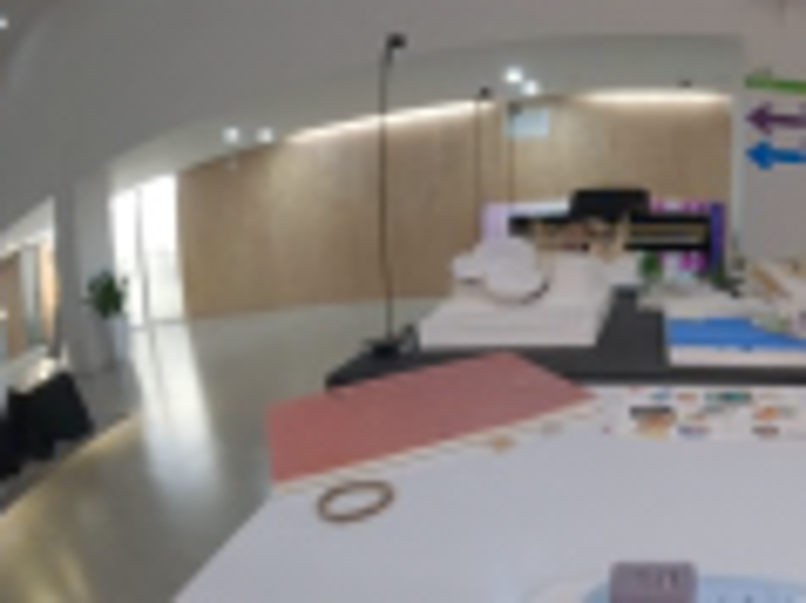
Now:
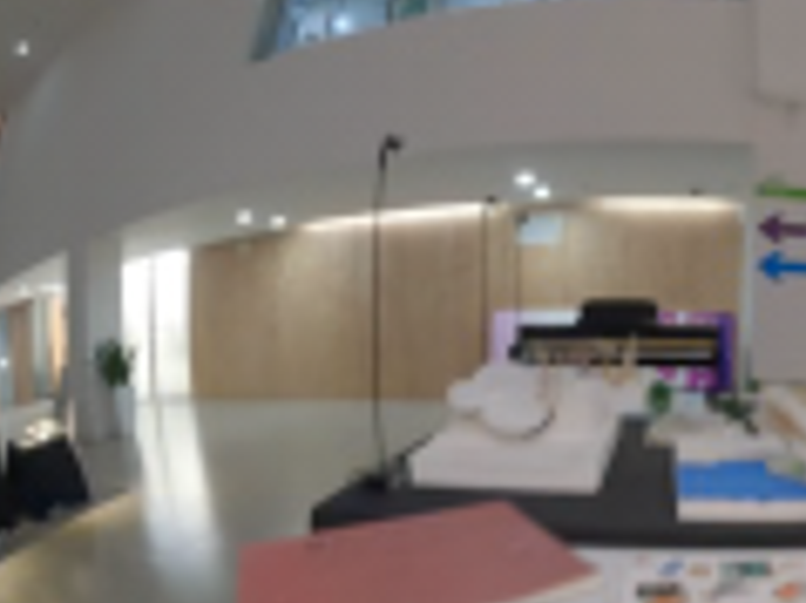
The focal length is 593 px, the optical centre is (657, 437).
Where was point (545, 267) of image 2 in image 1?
[536, 160]
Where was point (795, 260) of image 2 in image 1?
[783, 149]
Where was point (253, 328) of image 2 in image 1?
[244, 242]
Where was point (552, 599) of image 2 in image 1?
[556, 419]
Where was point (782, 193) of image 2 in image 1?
[770, 84]
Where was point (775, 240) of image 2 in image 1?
[763, 130]
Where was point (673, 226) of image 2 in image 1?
[663, 118]
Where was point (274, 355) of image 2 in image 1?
[265, 266]
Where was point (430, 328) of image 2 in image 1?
[420, 226]
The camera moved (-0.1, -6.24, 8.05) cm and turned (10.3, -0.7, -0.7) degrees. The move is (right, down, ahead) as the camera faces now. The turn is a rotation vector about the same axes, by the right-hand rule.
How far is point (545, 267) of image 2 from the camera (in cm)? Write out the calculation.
Match in image 1: (536, 160)
Lens distortion: too large to triangulate
Depth ≈ 540.8 cm
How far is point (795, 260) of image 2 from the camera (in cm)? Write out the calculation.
Match in image 1: (783, 149)
Lens distortion: too large to triangulate
Depth ≈ 344.9 cm
